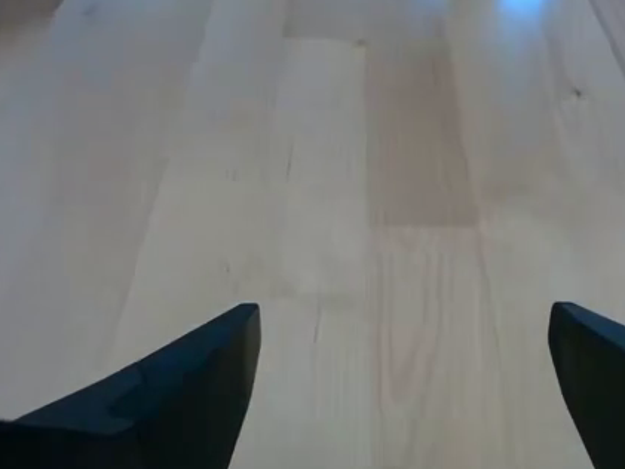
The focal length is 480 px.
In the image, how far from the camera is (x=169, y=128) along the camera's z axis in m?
0.243

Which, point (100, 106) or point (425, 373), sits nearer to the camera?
point (425, 373)

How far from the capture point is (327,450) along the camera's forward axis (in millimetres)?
156

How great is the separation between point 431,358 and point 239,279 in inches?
3.13

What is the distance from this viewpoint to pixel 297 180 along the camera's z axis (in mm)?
220

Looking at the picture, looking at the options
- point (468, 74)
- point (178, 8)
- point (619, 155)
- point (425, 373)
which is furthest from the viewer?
point (178, 8)

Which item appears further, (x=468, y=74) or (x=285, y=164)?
(x=468, y=74)

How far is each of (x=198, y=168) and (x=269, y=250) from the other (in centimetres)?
5.7

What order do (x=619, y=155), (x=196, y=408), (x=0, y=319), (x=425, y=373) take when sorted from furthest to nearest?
(x=619, y=155) > (x=0, y=319) > (x=425, y=373) > (x=196, y=408)

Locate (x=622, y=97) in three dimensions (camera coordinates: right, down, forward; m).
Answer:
(0.163, -0.072, 0.239)

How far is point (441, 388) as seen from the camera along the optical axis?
16.4cm

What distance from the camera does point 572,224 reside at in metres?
0.197

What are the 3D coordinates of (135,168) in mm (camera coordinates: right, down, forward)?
(-81, -30, 229)

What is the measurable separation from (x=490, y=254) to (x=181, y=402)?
0.153m

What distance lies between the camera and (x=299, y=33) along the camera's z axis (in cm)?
28.1

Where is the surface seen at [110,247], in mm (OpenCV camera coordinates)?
(-83, 5, 205)

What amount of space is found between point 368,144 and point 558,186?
9.0 centimetres

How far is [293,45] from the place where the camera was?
275 mm

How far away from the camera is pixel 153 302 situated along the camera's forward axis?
0.623ft

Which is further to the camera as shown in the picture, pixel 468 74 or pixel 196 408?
pixel 468 74

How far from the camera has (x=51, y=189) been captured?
8.86 inches

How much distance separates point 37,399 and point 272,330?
0.083 meters

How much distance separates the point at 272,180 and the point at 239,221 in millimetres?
26
